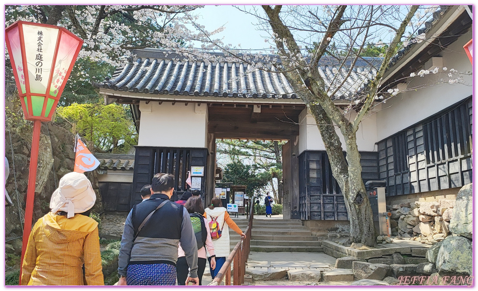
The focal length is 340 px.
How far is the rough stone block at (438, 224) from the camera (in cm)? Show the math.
Endpoints: (438, 216), (438, 233)
Real span ≈ 40.2 cm
Span in the image = 233 − 216 = 17 px
Depth = focal length × real span ÷ span in the image = 340 × 40.2 ÷ 17 = 804.0 cm
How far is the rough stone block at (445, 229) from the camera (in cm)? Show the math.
Endpoints: (444, 220), (445, 237)
Real span ≈ 37.9 cm
Span in the image = √((445 − 444)² + (237 − 220)²) = 17 px
Depth = focal length × real span ÷ span in the image = 340 × 37.9 ÷ 17 = 758.0 cm
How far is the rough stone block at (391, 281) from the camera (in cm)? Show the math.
Endpoints: (384, 278), (398, 283)
Real span ≈ 26.4 cm
Span in the image = √((398 − 384)² + (283 − 278)²) = 15 px
Depth = focal length × real span ÷ span in the image = 340 × 26.4 ÷ 15 = 598.4 cm
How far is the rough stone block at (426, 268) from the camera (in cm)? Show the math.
Endpoints: (416, 271), (437, 271)
Real span ≈ 36.2 cm
Span in the image = 437 − 416 = 21 px
Depth = focal length × real span ÷ span in the image = 340 × 36.2 ÷ 21 = 586.1 cm
